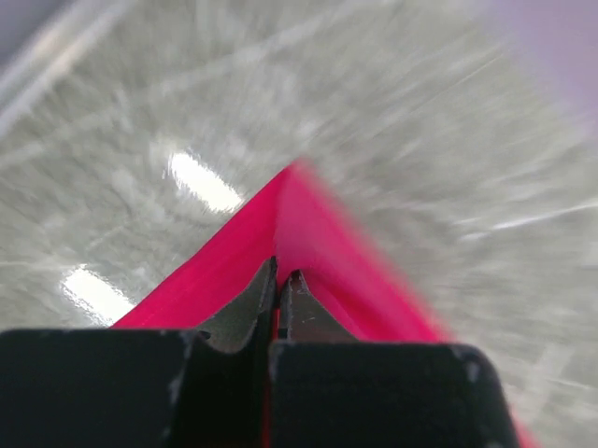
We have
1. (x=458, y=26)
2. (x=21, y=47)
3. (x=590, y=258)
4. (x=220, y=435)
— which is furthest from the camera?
(x=590, y=258)

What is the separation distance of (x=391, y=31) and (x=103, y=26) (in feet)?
0.72

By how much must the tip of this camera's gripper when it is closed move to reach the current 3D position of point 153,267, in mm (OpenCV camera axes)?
(-99, 12, 116)

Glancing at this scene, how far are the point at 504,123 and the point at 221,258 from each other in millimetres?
268

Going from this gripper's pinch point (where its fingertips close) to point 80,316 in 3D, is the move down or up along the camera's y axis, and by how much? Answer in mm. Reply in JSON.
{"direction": "down", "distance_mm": 46}

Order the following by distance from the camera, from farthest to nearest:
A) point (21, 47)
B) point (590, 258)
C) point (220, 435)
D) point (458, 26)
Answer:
1. point (590, 258)
2. point (458, 26)
3. point (21, 47)
4. point (220, 435)

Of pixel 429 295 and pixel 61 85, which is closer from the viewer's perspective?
pixel 61 85

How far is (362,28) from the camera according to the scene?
0.29 m

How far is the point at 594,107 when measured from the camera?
318 millimetres

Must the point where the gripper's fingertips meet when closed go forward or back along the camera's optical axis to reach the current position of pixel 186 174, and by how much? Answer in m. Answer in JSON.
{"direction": "forward", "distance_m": 0.119}

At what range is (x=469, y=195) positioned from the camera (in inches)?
12.33

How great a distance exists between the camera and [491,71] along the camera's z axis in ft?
1.03

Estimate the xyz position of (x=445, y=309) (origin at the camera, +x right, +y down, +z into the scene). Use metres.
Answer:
(0.126, 0.071, 0.310)

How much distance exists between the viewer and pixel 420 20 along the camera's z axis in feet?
0.99

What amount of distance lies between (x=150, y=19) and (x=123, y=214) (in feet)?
0.47

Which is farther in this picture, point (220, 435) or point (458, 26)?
point (458, 26)

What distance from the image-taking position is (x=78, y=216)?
0.26m

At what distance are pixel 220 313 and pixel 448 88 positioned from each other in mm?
296

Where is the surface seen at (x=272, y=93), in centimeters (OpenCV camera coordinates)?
(-1.9, -10.2, 27.9)

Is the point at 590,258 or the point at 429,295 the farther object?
the point at 590,258

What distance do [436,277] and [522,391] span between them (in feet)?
0.45

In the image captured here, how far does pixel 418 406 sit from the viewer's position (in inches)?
1.16

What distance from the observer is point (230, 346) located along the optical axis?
6.6cm

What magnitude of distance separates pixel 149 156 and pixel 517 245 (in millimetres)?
316

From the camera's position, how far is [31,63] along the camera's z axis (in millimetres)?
250

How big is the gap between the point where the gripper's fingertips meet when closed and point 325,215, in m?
0.14

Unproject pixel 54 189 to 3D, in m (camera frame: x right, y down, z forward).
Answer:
(-0.169, -0.026, 0.252)
